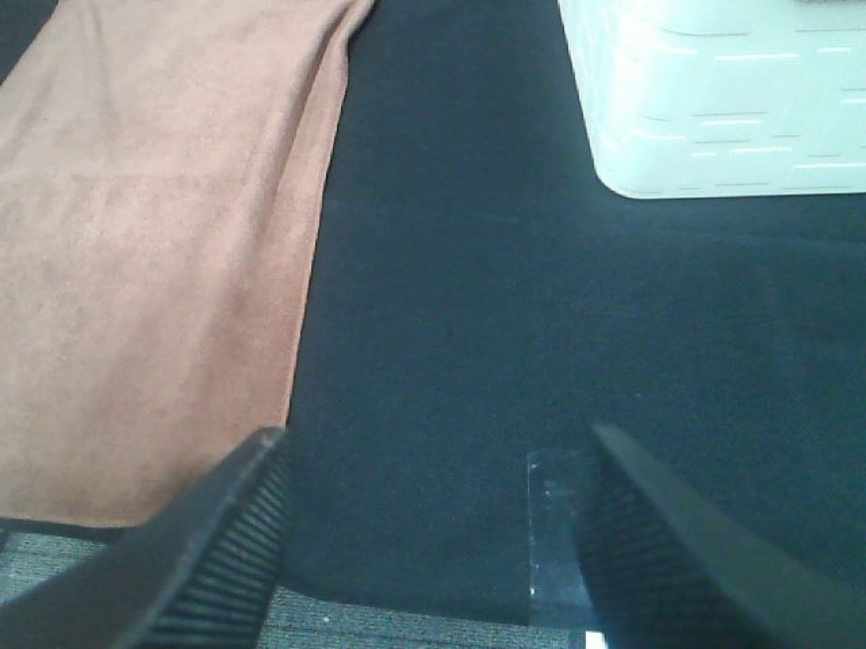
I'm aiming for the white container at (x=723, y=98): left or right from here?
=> right
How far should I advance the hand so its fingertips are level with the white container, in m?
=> 0.281 m
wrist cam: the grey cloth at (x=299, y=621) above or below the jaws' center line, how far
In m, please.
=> down 0.194 m
